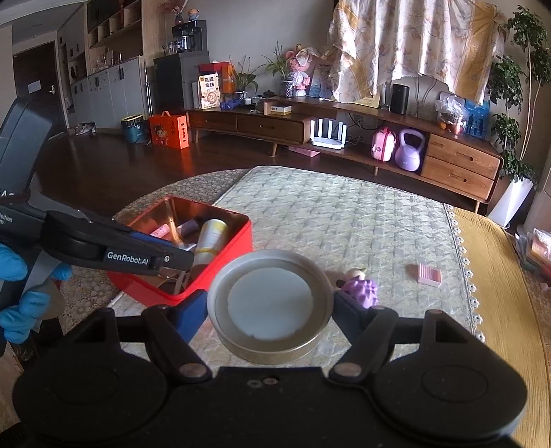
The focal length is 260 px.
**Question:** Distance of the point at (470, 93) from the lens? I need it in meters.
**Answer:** The camera is 1.174 meters from the point at (470, 93).

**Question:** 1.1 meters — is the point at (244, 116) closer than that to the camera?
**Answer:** No.

